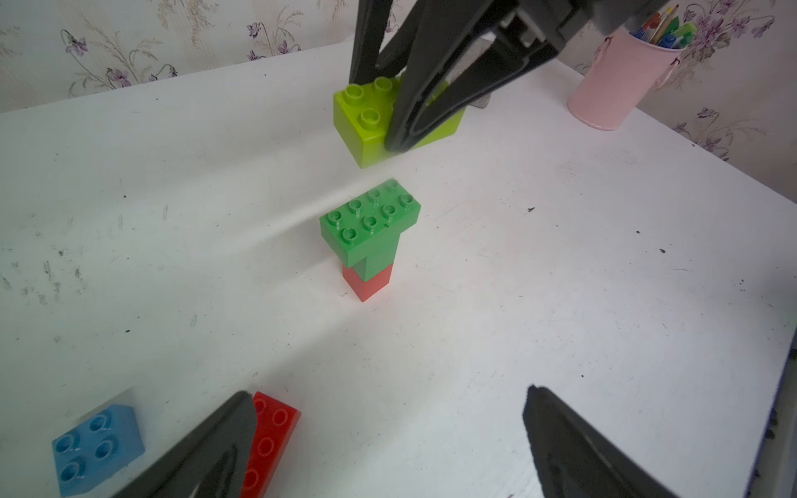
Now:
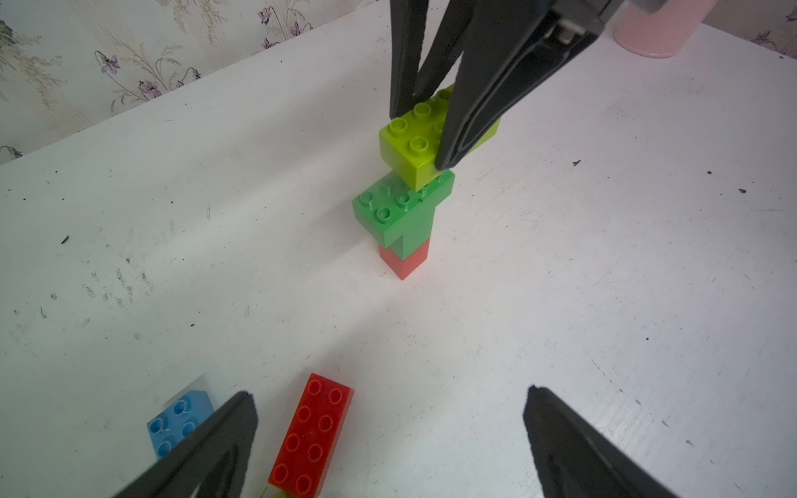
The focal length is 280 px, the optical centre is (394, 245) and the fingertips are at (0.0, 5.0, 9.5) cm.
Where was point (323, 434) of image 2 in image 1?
[261, 458]
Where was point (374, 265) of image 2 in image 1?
[335, 284]
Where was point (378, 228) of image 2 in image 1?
[343, 248]
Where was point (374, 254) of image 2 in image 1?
[337, 273]
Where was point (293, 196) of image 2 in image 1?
[260, 207]
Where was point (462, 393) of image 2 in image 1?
[411, 420]
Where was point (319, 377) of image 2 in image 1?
[264, 397]
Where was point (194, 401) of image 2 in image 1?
[117, 416]
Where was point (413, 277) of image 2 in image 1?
[373, 299]
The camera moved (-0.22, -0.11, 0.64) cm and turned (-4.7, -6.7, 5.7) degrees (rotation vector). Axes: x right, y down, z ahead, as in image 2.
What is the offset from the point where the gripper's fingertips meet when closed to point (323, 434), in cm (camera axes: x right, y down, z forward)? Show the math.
Same point in image 1: (261, 458)
Lens distortion: small
Without the rotation = (261, 458) rotated by (4.7, 6.7, -5.7) degrees = (323, 425)
Parallax in y = 425 − 434 = -9 px, too small to triangulate
Depth ≈ 18.7 cm
Right of the camera ≈ -4.7 cm
Down from the camera ≈ 11.8 cm
From the fingertips = (right, down, depth) − fingertips = (-4.7, 11.8, 18.7) − (0.0, 5.0, 9.5) = (-4.7, 6.8, 9.2) cm
Between the fingers? no
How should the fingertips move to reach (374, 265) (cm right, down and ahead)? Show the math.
Same point in image 1: (335, 284)
Lens distortion: small
Without the rotation = (335, 284) rotated by (4.7, 6.7, -5.7) degrees = (372, 264)
Parallax in x = 372 − 374 = -2 px, too small to triangulate
Depth ≈ 26.2 cm
Right of the camera = (x − centre x) × depth / focal length = (374 − 394) × 26.2 / 280 = -1.9 cm
Down from the camera = (y − centre y) × depth / focal length = (265 − 245) × 26.2 / 280 = 1.9 cm
From the fingertips = (right, down, depth) − fingertips = (-1.9, 1.9, 26.2) − (0.0, 5.0, 9.5) = (-1.9, -3.1, 16.7) cm
Between the fingers? no
